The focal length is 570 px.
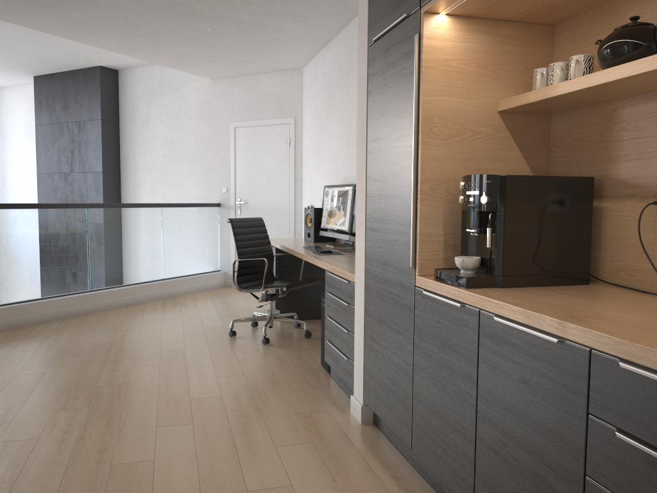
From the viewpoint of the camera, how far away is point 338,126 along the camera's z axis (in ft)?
17.6

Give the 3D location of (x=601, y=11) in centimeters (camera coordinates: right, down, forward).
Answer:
(101, -86, 210)

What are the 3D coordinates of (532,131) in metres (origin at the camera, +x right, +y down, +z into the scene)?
(0.85, -0.48, 2.36)

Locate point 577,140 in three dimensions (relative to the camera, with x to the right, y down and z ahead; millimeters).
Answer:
(975, -414, 2232)

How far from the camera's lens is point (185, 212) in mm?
6939

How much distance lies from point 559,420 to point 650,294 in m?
0.69

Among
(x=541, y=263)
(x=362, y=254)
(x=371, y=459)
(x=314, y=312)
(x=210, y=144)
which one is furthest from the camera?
(x=210, y=144)

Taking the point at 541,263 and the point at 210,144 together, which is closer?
the point at 541,263

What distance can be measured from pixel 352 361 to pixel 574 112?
168 centimetres

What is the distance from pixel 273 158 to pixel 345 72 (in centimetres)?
212

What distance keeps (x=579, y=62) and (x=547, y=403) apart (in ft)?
3.90

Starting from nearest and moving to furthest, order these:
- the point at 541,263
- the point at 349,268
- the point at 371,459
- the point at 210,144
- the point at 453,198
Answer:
the point at 541,263, the point at 453,198, the point at 371,459, the point at 349,268, the point at 210,144

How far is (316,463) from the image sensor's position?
8.19 ft

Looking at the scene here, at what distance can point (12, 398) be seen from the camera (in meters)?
3.27

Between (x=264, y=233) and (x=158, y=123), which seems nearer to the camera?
(x=264, y=233)

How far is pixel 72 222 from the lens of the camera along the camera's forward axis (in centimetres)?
559

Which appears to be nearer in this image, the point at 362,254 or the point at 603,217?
the point at 603,217

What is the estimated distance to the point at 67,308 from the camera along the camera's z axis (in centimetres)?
547

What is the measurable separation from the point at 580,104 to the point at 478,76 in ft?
1.32

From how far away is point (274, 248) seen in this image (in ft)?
17.7

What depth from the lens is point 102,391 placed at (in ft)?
11.1

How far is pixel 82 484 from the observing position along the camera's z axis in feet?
7.53

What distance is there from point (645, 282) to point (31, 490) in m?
2.41
